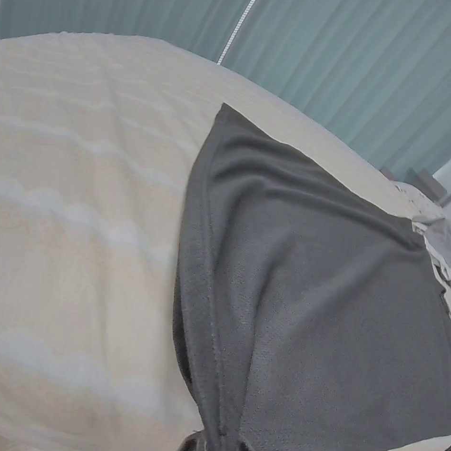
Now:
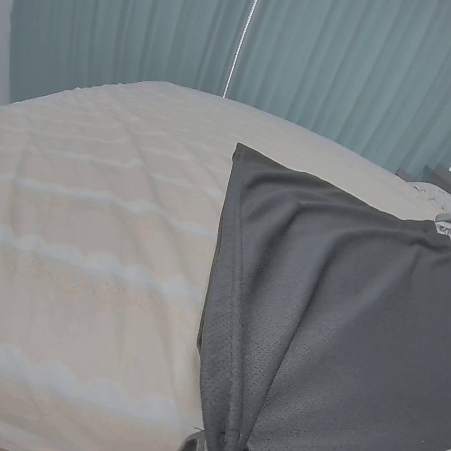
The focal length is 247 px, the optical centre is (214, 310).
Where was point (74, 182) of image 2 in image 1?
[34, 116]
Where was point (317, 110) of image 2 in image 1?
[311, 94]
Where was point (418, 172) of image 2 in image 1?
[402, 173]
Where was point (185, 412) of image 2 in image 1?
[116, 377]
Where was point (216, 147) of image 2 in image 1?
[199, 104]
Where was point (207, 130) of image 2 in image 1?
[192, 88]
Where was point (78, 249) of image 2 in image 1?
[20, 183]
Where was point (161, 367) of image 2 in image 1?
[92, 322]
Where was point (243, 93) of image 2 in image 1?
[238, 65]
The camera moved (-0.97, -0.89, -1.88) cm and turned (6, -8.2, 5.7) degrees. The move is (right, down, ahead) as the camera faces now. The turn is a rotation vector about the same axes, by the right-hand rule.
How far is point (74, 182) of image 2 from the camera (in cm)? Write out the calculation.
In image 1: (34, 116)
Lens distortion: too large to triangulate
Estimated depth ~ 20.1 cm
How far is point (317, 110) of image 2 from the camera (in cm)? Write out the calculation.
In image 1: (311, 94)
Lens distortion: too large to triangulate
Estimated depth ~ 122.7 cm
